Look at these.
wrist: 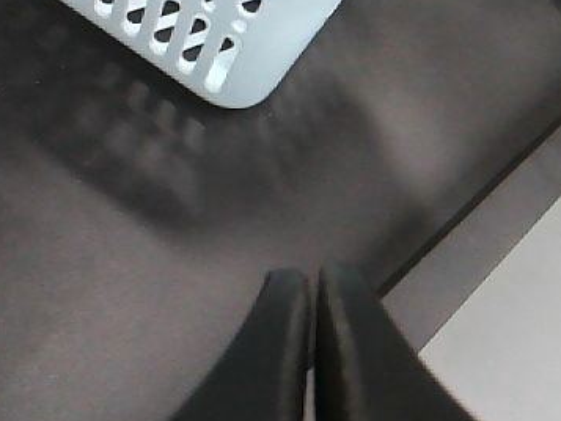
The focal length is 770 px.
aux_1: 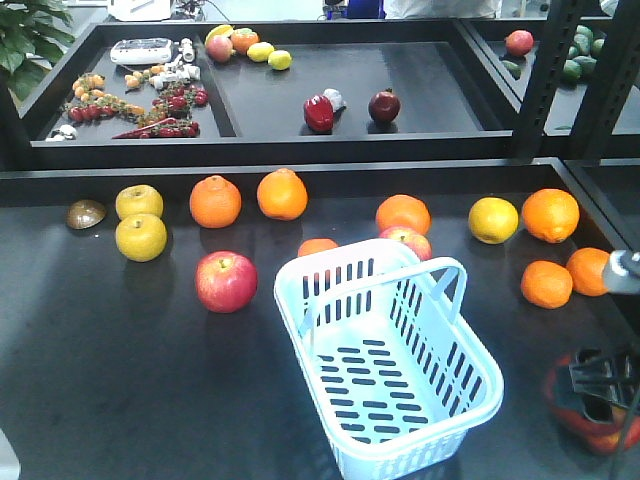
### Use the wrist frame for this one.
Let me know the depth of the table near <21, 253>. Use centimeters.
33.2

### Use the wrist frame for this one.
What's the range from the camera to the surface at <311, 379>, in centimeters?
11.5

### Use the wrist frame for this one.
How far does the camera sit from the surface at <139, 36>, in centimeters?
38.0

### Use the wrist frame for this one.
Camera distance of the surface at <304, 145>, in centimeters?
41.4

